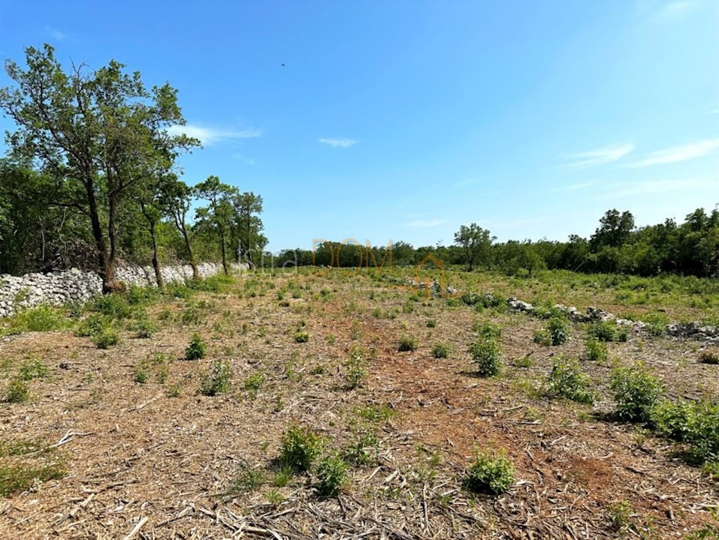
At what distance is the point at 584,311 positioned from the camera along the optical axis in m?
18.5

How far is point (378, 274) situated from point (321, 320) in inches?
1170

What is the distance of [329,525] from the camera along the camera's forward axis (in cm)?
411

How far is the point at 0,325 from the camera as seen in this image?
12219 mm

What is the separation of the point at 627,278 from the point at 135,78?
1649 inches

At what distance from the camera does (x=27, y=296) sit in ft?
48.3

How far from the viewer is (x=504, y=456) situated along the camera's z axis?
17.6ft

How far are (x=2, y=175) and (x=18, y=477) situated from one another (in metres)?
19.0

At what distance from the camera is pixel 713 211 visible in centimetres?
3862

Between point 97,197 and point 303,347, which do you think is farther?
point 97,197

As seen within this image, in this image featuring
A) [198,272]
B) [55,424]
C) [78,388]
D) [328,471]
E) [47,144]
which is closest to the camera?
[328,471]

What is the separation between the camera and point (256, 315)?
1727 cm

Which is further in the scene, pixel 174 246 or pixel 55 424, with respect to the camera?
pixel 174 246

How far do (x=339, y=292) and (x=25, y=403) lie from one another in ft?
68.8

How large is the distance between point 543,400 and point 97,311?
17565mm

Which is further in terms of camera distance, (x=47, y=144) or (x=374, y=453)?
(x=47, y=144)

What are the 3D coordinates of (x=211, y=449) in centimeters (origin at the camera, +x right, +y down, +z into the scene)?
(-229, 278, 567)

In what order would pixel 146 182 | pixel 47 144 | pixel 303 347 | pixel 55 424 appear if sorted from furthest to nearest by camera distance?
pixel 146 182 > pixel 47 144 > pixel 303 347 > pixel 55 424

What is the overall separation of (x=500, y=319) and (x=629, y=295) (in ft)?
42.8

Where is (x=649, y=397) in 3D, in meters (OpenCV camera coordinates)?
(5.37, 2.35, 6.78)

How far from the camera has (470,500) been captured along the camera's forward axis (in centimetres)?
456

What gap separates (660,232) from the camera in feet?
150

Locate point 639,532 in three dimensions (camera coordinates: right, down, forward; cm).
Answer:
(304, 285, 398)
